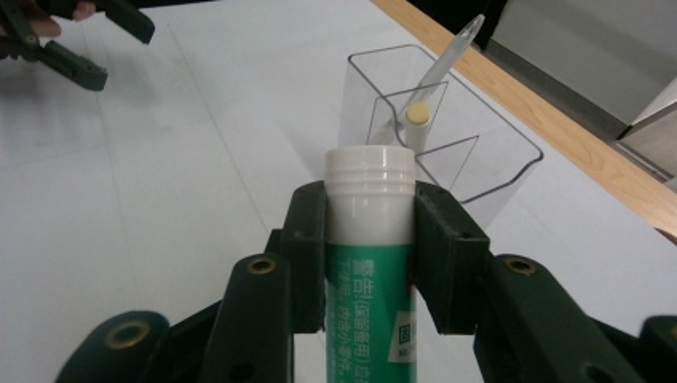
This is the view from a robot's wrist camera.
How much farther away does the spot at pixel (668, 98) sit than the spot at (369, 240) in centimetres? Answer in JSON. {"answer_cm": 130.1}
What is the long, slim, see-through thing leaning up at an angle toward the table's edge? It looks like a translucent white pen.
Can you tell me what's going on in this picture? A dark gripper holds a green-and-white tube over a white-covered table, with a clear divided container holding a few items behind it and part of another gripper at the upper left.
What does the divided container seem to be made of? Clear plastic
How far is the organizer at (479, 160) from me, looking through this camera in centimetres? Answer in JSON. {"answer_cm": 23.3}
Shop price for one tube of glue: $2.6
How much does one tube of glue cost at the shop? One tube of glue costs $2.6.
